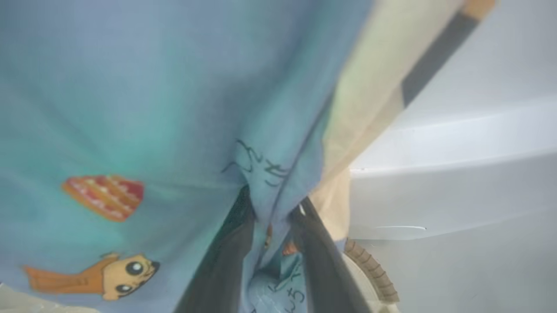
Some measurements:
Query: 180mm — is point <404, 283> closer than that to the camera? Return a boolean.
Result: false
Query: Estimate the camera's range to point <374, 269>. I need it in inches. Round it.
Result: 6in
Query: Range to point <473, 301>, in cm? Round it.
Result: 28cm
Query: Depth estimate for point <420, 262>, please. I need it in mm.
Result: 303mm
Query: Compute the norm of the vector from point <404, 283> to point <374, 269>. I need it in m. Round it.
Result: 0.18m
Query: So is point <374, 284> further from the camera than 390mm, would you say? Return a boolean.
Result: false
